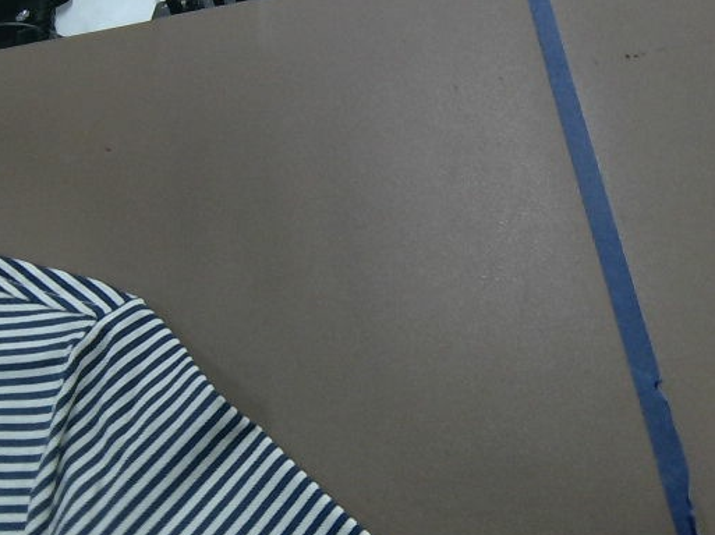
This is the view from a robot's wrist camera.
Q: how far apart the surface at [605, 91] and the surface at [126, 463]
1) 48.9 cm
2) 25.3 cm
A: 2)
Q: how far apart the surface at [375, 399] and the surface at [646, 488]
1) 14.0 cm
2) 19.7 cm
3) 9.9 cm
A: 3)
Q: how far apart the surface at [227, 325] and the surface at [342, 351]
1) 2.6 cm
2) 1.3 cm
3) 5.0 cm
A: 3)
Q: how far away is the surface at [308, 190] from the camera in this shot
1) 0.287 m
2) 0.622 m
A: 1)
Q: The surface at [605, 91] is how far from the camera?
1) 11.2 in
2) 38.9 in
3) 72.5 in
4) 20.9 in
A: 1)
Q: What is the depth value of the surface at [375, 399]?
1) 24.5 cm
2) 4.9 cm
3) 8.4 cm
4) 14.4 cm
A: 1)
